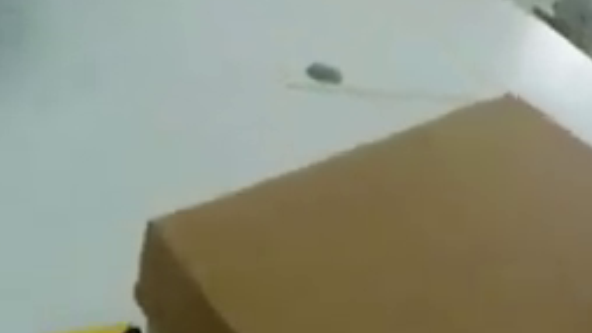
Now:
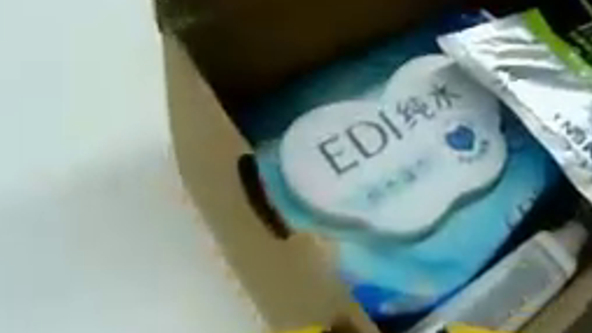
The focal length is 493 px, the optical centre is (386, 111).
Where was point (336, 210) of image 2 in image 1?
out of view
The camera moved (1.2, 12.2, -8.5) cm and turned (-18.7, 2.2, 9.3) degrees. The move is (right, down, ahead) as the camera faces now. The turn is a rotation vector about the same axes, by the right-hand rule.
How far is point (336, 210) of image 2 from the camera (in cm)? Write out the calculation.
Match in image 1: out of view, so can't triangulate
Depth by eye ≈ 19.7 cm
